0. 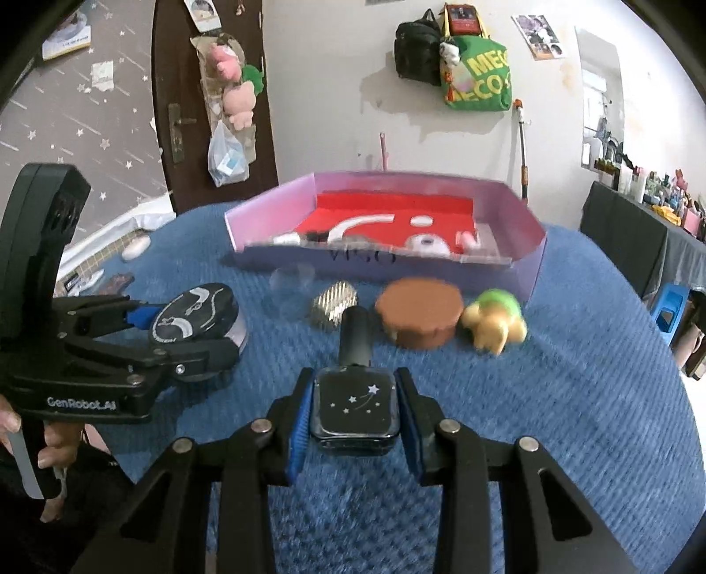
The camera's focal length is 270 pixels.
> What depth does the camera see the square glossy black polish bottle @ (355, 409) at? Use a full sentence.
From the lens, the square glossy black polish bottle @ (355, 409) is about 4 inches away.
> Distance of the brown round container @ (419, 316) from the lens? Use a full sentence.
The brown round container @ (419, 316) is at a depth of 7 inches.
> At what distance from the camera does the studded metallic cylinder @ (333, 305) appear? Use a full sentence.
The camera sees the studded metallic cylinder @ (333, 305) at a depth of 8 inches.
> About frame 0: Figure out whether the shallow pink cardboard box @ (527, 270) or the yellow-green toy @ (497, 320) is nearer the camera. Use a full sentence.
In the comparison between the yellow-green toy @ (497, 320) and the shallow pink cardboard box @ (527, 270), the closer to the camera is the yellow-green toy.
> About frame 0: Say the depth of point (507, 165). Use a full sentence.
The camera sees point (507, 165) at a depth of 42 inches.
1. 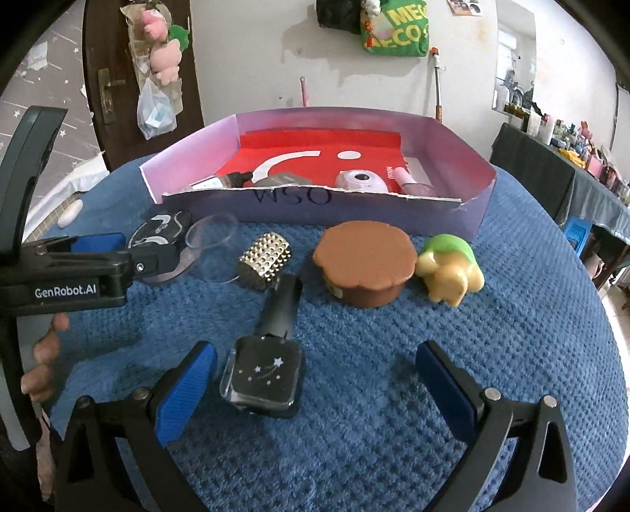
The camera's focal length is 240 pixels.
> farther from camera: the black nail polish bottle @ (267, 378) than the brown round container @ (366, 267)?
no
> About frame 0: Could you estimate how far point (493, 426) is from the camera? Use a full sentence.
The z-distance from the camera to point (493, 426) is 5 inches.
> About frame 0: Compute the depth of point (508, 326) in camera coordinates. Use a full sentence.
The scene depth at point (508, 326) is 6 inches.
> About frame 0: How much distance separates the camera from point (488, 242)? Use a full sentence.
The camera sees point (488, 242) at a depth of 12 inches.
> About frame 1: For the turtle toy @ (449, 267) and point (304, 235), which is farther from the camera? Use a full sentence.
Measured from the camera, the farther of the turtle toy @ (449, 267) and point (304, 235) is point (304, 235).
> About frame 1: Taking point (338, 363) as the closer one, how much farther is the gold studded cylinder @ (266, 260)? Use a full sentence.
The camera's distance to the gold studded cylinder @ (266, 260) is greater than its distance to point (338, 363) by 1 inch.
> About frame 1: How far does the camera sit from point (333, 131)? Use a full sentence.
Relative to the camera, point (333, 131) sits at a depth of 12 inches.
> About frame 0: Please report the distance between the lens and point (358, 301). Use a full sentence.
The camera is separated from point (358, 301) by 9 inches.
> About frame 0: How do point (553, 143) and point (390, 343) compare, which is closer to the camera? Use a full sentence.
The nearer to the camera, of point (553, 143) and point (390, 343), is point (390, 343).
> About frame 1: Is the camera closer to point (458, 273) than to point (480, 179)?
yes
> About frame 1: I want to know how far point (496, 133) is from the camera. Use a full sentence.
The distance between the lens and point (496, 133) is 37 inches.
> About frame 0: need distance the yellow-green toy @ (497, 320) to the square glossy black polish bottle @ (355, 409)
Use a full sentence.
The straight-line distance between the yellow-green toy @ (497, 320) and the square glossy black polish bottle @ (355, 409) is 4 inches.
